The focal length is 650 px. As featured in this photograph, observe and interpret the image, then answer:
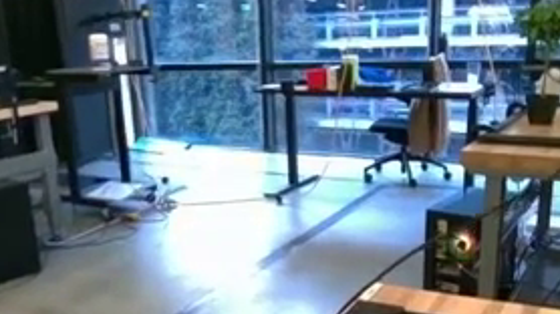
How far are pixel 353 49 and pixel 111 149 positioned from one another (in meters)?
2.037

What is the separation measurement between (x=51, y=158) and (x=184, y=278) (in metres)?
1.207

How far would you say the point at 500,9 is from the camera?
15.106ft

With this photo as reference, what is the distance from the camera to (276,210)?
459.3 centimetres

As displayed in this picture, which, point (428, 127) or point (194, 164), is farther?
point (194, 164)

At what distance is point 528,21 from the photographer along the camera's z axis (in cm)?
243.9

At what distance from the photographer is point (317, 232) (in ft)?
13.255

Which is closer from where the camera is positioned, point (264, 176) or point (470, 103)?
point (470, 103)

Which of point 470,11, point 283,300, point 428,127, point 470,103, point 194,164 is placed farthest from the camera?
point 194,164

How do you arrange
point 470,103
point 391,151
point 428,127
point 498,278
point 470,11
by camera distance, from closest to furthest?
point 498,278 → point 470,103 → point 428,127 → point 470,11 → point 391,151

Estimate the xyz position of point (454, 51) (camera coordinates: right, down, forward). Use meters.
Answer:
(1.245, -0.741, 4.779)

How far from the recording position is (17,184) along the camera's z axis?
3460 mm

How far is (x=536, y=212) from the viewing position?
3.002m

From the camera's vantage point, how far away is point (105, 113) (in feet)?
16.594

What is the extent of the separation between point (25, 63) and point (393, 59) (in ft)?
8.517

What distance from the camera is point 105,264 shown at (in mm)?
3673

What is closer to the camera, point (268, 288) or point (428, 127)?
point (268, 288)

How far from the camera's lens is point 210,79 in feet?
18.567

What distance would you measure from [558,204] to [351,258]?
1.121m

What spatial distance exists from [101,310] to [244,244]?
108.2 centimetres

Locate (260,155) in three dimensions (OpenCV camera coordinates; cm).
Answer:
(-15.8, 0.4, 550.6)

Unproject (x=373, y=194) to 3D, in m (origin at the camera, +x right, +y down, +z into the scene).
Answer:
(0.704, 0.287, 4.910)

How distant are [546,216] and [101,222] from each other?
2899 millimetres
